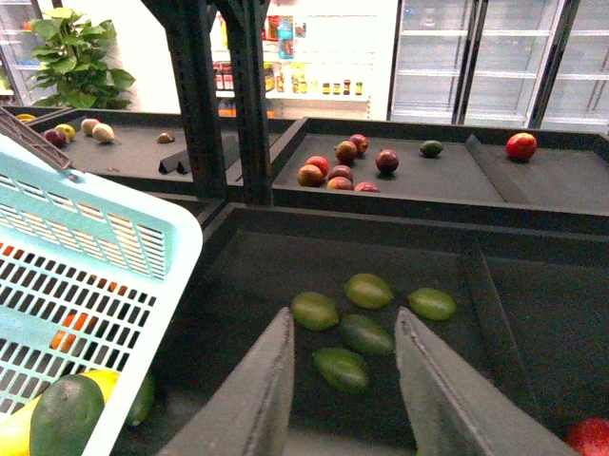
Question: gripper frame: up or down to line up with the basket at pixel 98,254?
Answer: Down

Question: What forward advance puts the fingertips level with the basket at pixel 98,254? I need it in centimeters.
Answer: 29.5cm

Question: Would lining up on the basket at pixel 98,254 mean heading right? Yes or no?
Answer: No

